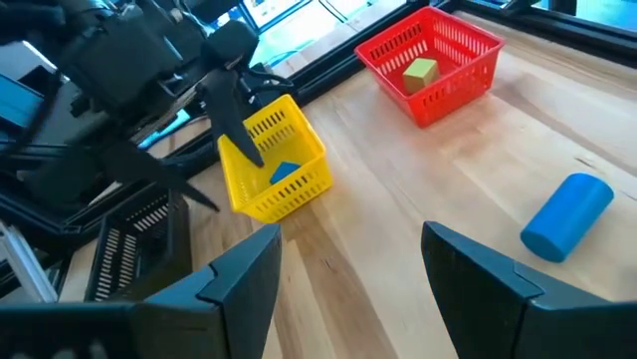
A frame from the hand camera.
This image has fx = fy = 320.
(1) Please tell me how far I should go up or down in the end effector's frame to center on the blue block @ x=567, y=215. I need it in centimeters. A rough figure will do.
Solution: down by 5 centimeters
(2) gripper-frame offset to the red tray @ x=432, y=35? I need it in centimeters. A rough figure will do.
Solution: right by 13 centimeters, up by 9 centimeters, forward by 38 centimeters
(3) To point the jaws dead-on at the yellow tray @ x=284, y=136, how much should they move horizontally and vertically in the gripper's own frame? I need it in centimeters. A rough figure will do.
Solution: left by 7 centimeters, down by 5 centimeters
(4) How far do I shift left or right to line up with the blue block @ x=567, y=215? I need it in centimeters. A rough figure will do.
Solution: right by 16 centimeters
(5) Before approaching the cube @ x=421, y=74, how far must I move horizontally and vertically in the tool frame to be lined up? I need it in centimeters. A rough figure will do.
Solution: right by 10 centimeters, up by 4 centimeters
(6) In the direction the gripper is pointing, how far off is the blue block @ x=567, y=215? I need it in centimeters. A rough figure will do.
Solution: about 10 centimeters
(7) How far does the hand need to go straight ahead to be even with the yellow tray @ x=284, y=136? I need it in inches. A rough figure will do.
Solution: about 14 inches
